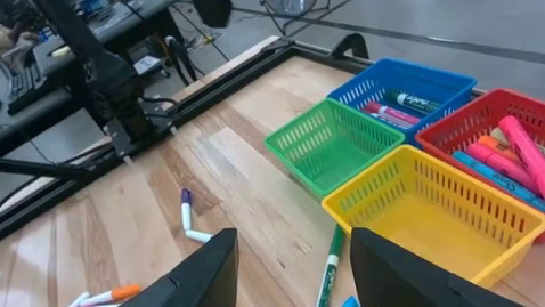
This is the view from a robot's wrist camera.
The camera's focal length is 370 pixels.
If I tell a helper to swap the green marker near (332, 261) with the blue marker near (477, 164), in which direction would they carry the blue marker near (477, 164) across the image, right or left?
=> left
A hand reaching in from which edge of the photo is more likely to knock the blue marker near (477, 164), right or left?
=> right
